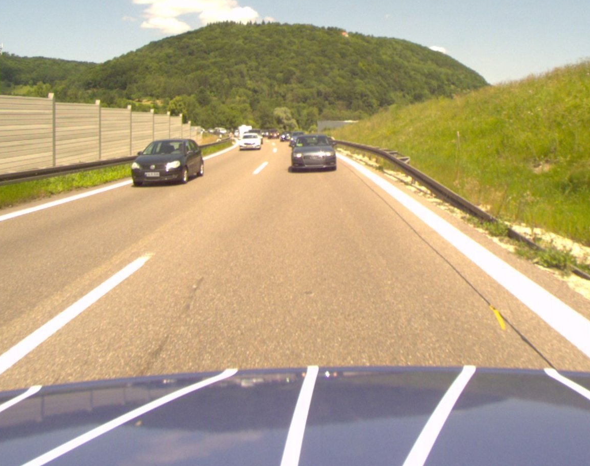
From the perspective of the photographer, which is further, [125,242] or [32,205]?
[32,205]

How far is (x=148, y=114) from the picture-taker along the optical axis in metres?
27.0

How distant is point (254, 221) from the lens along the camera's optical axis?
8.86 meters

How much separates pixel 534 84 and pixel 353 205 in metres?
17.1

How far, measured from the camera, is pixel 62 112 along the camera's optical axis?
56.7 feet

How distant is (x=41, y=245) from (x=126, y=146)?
1754cm

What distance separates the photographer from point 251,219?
904 cm

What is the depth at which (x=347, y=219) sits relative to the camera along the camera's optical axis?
28.2 feet

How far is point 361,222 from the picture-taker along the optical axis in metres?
8.25

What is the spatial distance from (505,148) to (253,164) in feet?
40.5

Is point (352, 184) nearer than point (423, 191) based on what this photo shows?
No

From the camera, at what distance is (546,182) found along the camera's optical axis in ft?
32.8

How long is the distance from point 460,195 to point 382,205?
1607mm

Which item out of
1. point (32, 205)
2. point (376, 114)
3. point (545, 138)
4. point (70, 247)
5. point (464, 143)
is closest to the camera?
point (70, 247)

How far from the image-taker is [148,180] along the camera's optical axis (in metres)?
14.2

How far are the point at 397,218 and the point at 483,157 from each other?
8.57m

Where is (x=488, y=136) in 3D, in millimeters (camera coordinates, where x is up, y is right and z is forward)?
(3649, 7373, 16920)

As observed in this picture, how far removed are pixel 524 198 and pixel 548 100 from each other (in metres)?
9.90

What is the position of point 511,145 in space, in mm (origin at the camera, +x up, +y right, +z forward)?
(2927, 7299, 14927)

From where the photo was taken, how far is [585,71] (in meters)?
20.2

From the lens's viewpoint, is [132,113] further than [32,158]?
Yes

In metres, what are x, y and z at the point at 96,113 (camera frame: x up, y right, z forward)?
(5.30, -8.74, 20.17)

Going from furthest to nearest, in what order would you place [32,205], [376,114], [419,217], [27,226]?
[376,114], [32,205], [27,226], [419,217]
